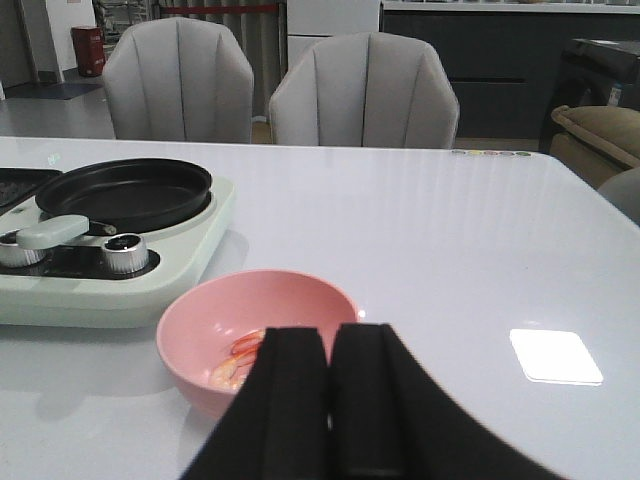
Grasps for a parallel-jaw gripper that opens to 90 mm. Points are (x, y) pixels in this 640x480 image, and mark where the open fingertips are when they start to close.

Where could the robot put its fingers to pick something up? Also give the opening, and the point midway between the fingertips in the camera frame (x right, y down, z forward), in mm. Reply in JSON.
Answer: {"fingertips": [[97, 278], [153, 243]], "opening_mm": 62, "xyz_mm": [-150, 25, 391]}

